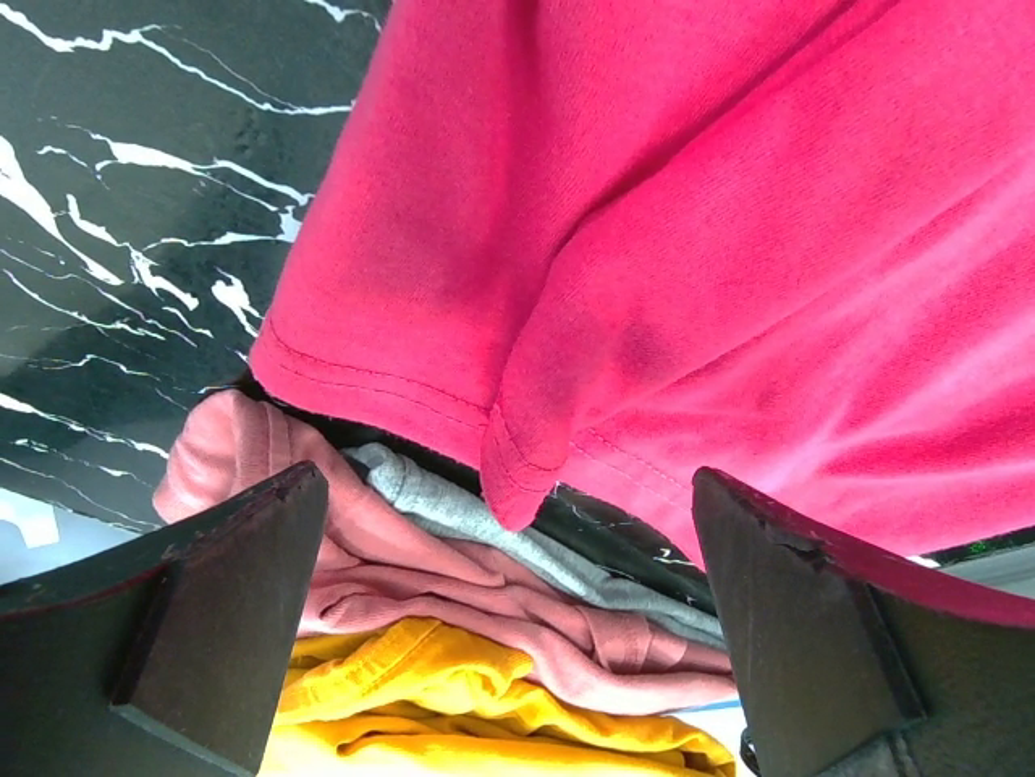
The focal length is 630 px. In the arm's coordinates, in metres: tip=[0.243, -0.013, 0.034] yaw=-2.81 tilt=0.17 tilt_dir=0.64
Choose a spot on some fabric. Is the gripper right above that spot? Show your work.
Fabric: pixel (437, 505)
Spot straight below the gripper: (511, 476)
Error right in the picture ≈ -0.027 m
Error up in the picture ≈ -0.052 m
Picture right, in the arm's axes = (cos(yaw), sin(yaw)) = (cos(-2.81), sin(-2.81)) = (-0.946, -0.326)
Picture up, in the arm's axes = (-sin(yaw), cos(yaw)) = (0.326, -0.946)
Move = error right × picture right + error up × picture up = -0.027 × (-0.946, -0.326) + (-0.052) × (0.326, -0.946) = (0.009, 0.058) m
Goal = tip + move = (0.243, -0.013) + (0.009, 0.058) = (0.252, 0.045) m
Length of the move = √(0.009² + 0.058²) = 0.059 m
Lined up (within 0.02 m)? 0.059 ≥ 0.02, so no
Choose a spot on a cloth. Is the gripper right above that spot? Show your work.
Cloth: pixel (385, 573)
Spot straight below the gripper: (511, 476)
Error right in the picture ≈ -0.041 m
Error up in the picture ≈ -0.066 m
Picture right, in the arm's axes = (cos(yaw), sin(yaw)) = (cos(-2.81), sin(-2.81)) = (-0.946, -0.326)
Picture up, in the arm's axes = (-sin(yaw), cos(yaw)) = (0.326, -0.946)
Move = error right × picture right + error up × picture up = -0.041 × (-0.946, -0.326) + (-0.066) × (0.326, -0.946) = (0.017, 0.076) m
Goal = tip + move = (0.243, -0.013) + (0.017, 0.076) = (0.260, 0.063) m
Length of the move = √(0.017² + 0.076²) = 0.078 m
Lined up (within 0.02 m)? 0.078 ≥ 0.02, so no
